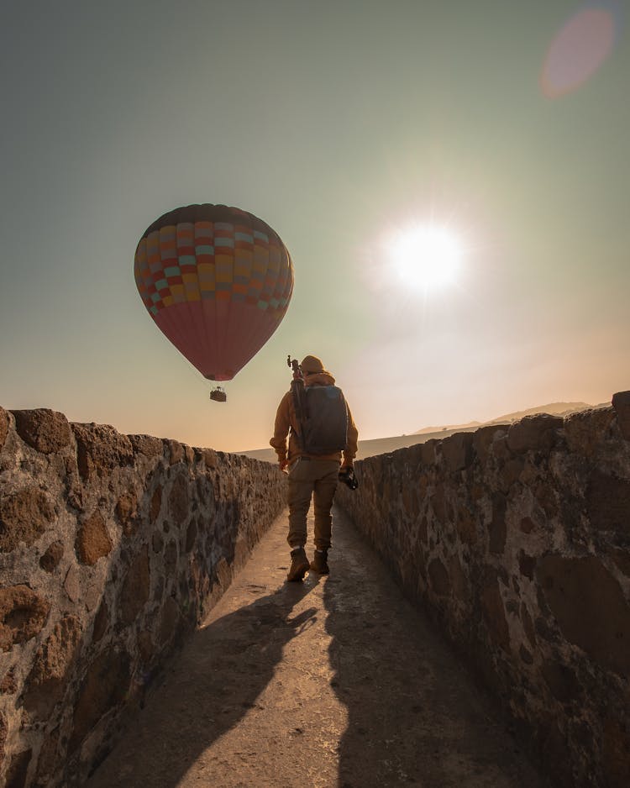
- The man walking at column 313, row 458 width?
- About 0.58 m.
- The backpack at column 322, row 420 width?
- About 0.37 m.
- What is the true length of the backpack at column 322, row 420, not its size in pixels?
- About 0.52 m.
- Sanity check: how long is the man walking at column 313, row 458 really?
- About 1.71 m.
